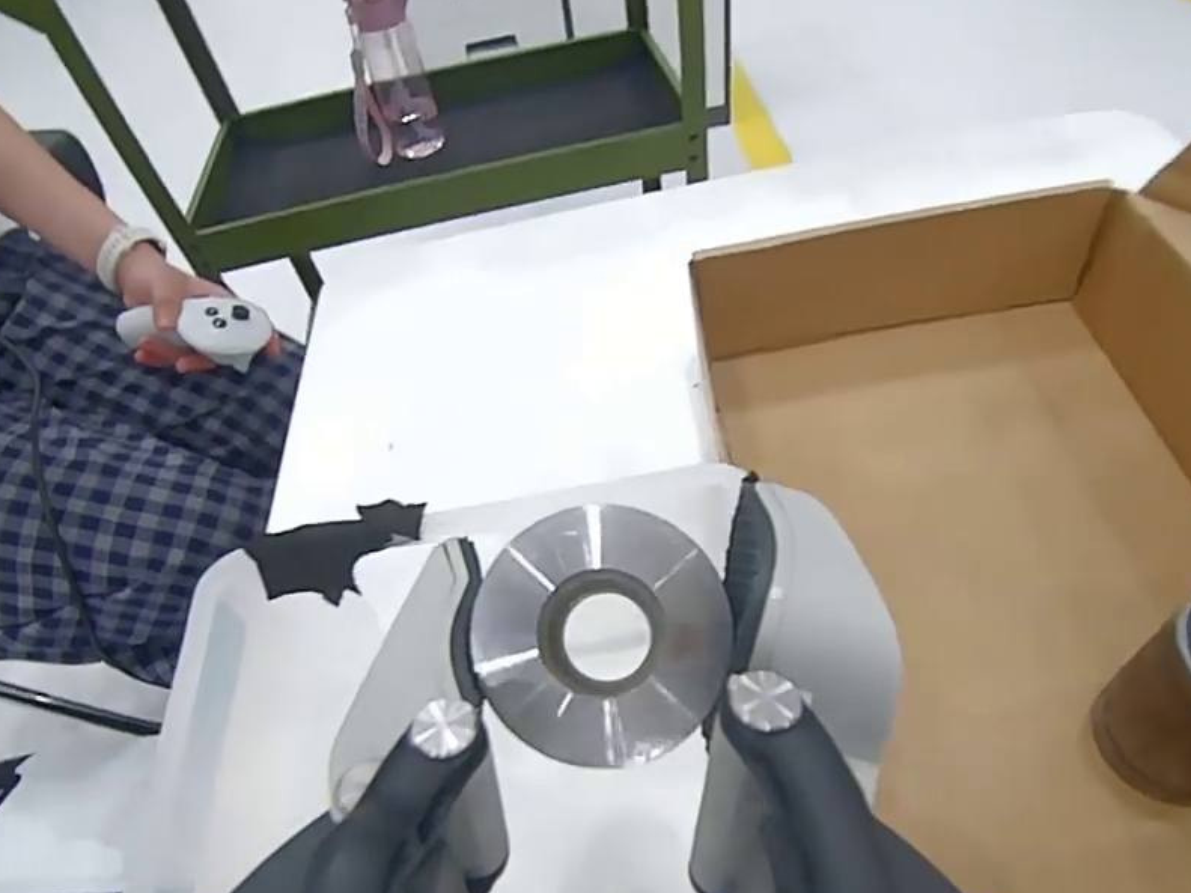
Q1. Can I get the width of the shiny silver metal disc (inches)?
A1. 1.5 in

Q2. How far does the camera sit from the shiny silver metal disc (inches)?
A2. 4.0 in

